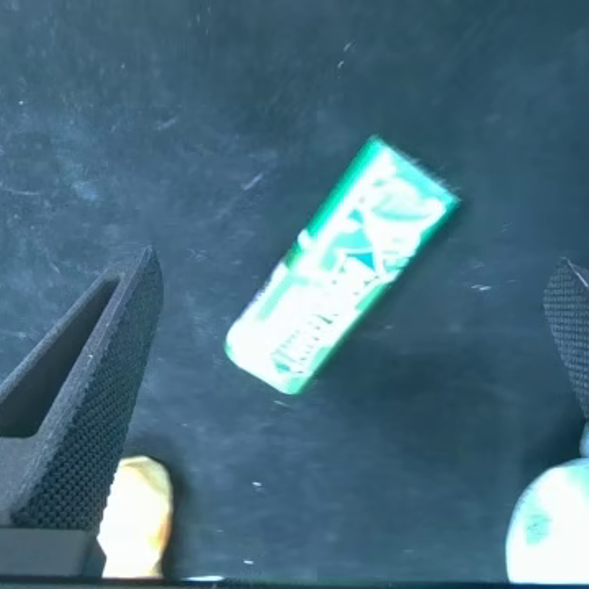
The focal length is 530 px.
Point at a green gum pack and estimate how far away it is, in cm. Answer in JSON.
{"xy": [388, 205], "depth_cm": 14.4}
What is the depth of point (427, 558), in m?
0.228
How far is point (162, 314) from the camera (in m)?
0.182
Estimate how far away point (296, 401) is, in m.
0.195
